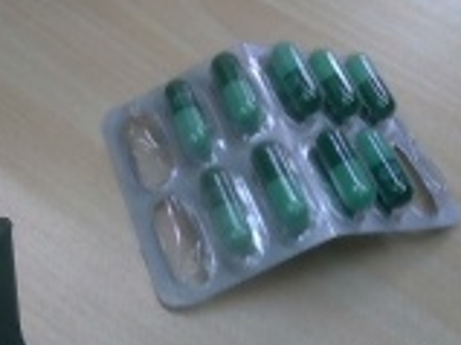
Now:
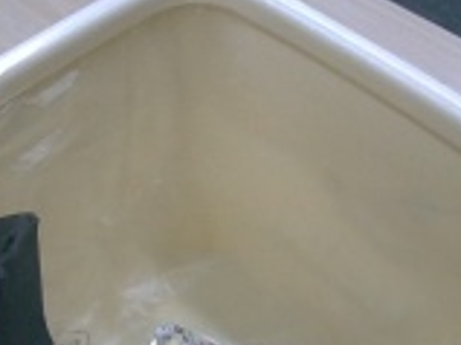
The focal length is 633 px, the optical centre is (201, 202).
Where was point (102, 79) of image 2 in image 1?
out of view
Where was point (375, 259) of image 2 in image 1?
out of view
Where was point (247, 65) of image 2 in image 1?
out of view
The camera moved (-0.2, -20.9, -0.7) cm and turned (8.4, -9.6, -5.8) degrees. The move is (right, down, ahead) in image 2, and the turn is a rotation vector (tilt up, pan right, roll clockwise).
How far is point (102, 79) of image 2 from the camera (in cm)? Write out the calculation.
Match in image 1: out of view, so can't triangulate
Estimated depth: about 20.0 cm
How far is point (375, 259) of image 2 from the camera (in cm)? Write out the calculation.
Match in image 1: out of view, so can't triangulate
Estimated depth: about 21.3 cm
